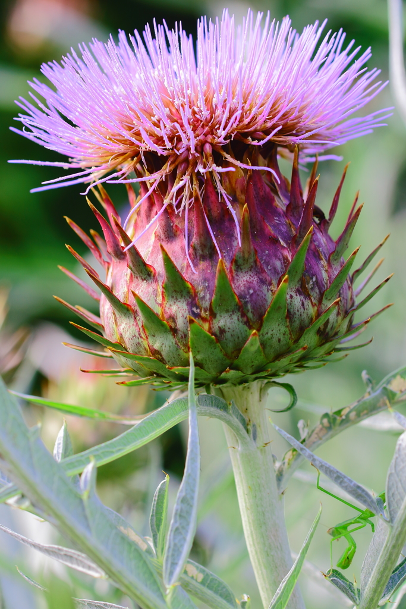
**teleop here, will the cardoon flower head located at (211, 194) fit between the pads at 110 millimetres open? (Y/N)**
Y

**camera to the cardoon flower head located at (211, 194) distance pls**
That's 162 millimetres.

